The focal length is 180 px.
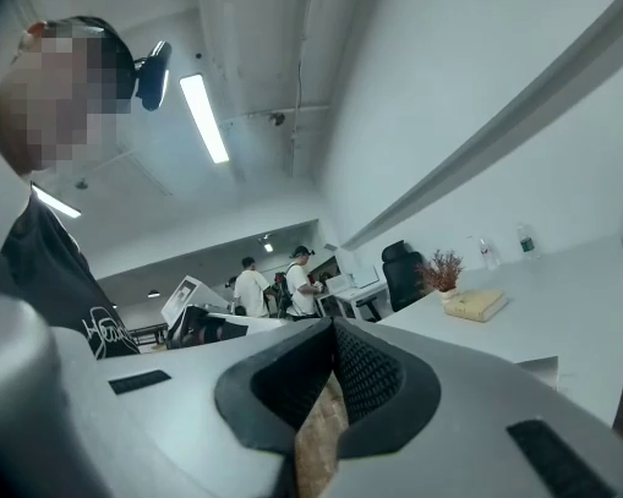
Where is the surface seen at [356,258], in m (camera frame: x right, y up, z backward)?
(0.745, -0.169, -2.997)

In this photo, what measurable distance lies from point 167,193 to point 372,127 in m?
3.59

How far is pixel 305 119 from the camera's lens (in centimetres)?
210.6

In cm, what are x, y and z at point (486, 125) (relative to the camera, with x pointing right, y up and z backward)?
(83.5, 58.9, -53.6)

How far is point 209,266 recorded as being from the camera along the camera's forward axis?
4.58m

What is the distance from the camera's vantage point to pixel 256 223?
3.16 m

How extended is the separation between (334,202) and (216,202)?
2.10m

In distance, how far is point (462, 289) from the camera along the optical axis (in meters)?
0.81

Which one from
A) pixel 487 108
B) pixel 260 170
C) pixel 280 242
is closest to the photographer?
pixel 487 108

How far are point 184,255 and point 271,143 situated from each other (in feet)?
7.72

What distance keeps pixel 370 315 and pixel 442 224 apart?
123.0 centimetres

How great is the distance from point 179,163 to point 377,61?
9.787 feet

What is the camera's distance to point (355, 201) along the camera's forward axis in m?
2.13

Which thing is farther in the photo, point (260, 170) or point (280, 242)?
point (280, 242)

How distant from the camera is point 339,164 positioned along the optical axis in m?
2.23

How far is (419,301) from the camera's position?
3.215 ft

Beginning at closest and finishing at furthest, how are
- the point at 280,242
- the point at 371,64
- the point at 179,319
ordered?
the point at 179,319 → the point at 371,64 → the point at 280,242

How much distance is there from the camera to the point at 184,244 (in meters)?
2.94

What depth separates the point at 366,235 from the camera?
2.43m

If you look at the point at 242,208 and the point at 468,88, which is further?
the point at 242,208

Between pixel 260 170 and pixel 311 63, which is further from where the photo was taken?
pixel 260 170

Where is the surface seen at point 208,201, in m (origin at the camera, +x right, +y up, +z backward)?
(-1.858, 0.815, -3.084)

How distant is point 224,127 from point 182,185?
1.54m
